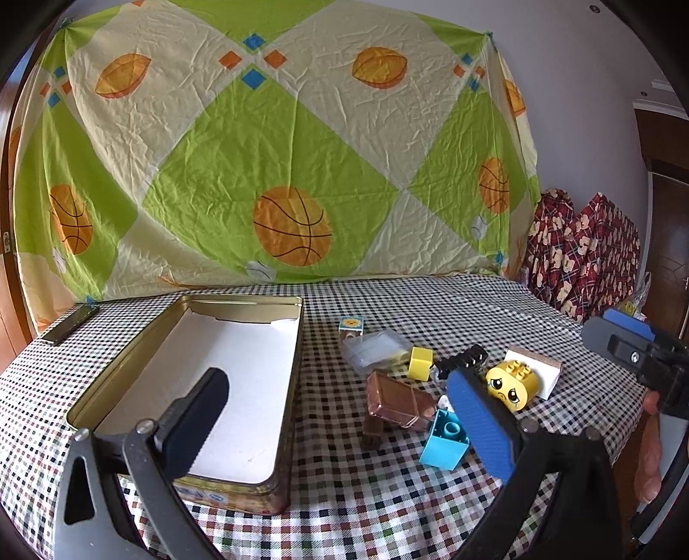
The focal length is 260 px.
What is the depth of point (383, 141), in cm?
47.9
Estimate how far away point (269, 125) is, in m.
0.41
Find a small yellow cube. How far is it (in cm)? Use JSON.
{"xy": [420, 362], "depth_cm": 27.6}
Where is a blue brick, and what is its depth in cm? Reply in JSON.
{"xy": [442, 439], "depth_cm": 16.0}
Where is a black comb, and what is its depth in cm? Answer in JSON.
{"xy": [462, 357], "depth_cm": 25.6}
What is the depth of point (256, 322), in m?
0.39
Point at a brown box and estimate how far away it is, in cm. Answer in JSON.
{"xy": [400, 399], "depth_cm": 20.6}
